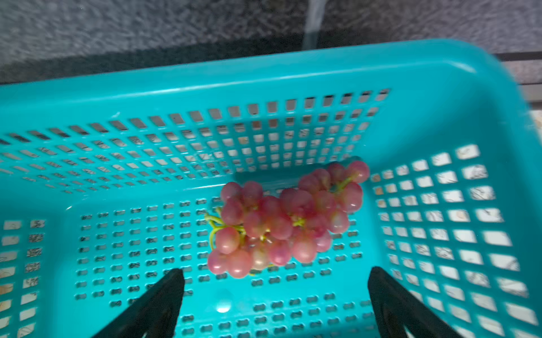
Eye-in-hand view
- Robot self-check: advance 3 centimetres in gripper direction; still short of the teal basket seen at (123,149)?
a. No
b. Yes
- b
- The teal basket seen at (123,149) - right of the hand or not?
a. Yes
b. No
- b
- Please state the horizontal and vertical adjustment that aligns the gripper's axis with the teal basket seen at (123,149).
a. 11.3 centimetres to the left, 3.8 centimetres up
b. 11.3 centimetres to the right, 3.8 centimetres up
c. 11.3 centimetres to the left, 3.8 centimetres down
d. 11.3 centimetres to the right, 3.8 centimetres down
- a
